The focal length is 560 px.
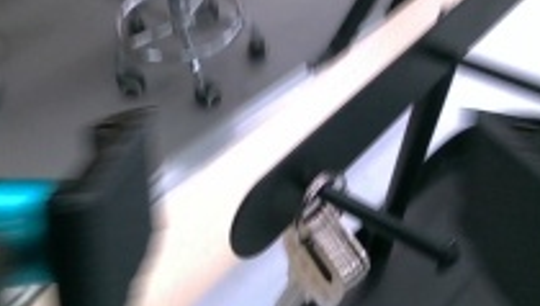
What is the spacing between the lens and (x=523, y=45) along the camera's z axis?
458mm

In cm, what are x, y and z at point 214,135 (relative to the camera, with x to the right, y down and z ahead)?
(-12.7, -4.2, 127.8)

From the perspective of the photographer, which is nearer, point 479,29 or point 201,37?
point 479,29

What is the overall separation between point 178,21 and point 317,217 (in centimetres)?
120.5

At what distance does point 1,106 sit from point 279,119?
115.7cm

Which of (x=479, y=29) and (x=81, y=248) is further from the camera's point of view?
(x=479, y=29)

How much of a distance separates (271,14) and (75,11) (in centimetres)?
58.6

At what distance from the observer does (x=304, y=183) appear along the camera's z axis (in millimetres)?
144

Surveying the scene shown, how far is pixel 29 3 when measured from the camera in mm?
1661

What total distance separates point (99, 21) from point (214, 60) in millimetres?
408

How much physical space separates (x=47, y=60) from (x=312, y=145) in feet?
4.906

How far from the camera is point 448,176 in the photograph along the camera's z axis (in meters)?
0.369

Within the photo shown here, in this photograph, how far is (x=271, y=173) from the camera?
13.3cm

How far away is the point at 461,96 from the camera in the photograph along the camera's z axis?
41.9cm

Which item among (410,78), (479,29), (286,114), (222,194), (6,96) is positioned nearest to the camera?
(410,78)

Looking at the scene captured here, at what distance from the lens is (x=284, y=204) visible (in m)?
0.140

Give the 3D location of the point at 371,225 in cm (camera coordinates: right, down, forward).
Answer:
(2.4, 1.7, 13.6)

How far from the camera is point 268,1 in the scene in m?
1.611

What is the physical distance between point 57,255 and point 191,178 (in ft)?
1.080

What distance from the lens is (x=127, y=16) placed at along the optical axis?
1.367m

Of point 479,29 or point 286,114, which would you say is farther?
point 286,114

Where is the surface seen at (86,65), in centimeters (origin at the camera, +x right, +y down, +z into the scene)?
(-48.9, -23.3, 146.1)

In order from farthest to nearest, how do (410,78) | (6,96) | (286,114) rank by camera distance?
(6,96), (286,114), (410,78)
